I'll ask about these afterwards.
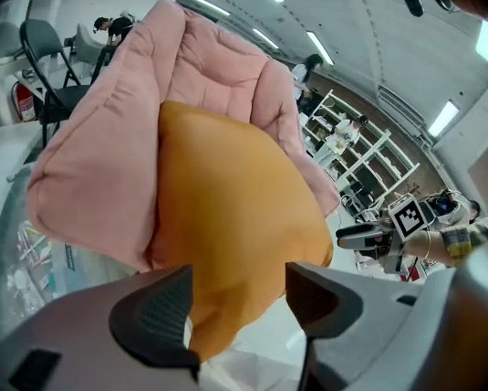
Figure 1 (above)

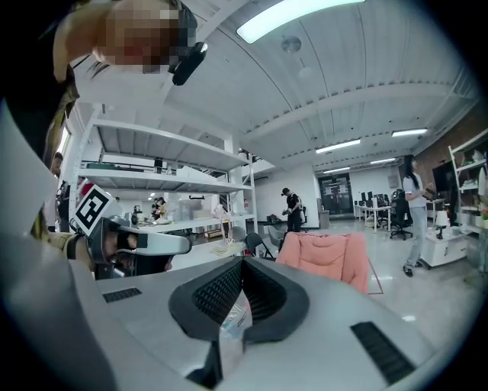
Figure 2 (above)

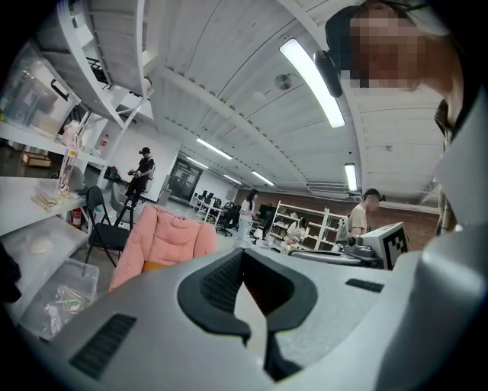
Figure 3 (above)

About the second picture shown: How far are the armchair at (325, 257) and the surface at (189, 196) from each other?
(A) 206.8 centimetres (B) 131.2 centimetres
B
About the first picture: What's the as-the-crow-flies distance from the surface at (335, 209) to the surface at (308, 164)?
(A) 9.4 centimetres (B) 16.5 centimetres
B
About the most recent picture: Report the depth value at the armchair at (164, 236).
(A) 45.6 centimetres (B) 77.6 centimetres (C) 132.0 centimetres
B
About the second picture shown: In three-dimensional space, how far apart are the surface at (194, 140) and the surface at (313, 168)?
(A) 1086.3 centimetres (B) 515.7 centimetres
B
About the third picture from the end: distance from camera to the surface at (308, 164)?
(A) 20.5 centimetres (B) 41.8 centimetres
B
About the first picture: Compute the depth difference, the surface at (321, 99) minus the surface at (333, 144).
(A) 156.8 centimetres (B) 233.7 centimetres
A
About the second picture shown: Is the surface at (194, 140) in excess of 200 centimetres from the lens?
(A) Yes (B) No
B
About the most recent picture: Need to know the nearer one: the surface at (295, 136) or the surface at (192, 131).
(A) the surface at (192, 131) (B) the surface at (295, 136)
B
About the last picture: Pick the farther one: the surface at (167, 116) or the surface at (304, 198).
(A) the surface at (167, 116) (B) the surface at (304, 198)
B
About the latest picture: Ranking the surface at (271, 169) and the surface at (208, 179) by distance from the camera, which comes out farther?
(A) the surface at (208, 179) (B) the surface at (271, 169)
A
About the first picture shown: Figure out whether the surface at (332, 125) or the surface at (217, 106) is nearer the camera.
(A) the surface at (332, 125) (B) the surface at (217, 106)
B
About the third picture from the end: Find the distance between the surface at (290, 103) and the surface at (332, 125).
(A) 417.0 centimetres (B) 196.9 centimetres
A
